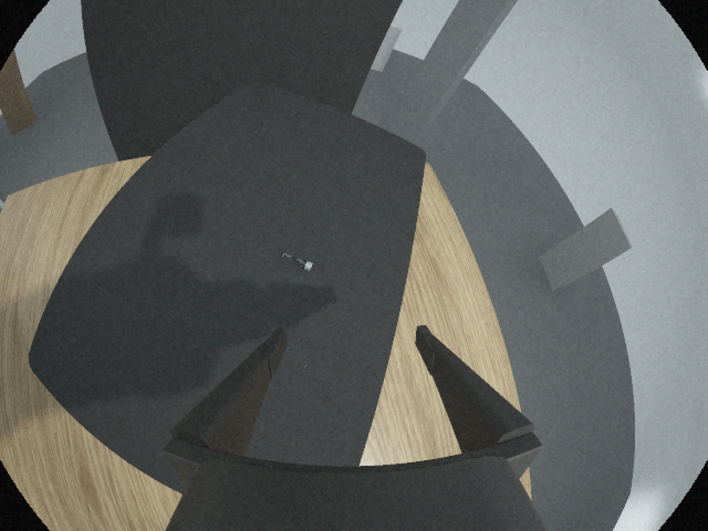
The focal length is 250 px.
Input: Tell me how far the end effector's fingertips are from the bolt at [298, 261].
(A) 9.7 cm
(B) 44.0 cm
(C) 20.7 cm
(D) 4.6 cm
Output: A
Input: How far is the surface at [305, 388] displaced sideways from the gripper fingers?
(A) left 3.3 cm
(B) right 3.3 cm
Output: A
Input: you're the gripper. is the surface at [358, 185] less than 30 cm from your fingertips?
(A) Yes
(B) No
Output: A
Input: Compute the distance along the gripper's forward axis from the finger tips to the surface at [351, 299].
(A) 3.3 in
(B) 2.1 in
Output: A
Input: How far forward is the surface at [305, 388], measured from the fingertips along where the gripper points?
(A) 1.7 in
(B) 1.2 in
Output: B
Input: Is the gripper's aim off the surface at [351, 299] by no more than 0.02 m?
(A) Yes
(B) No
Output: A
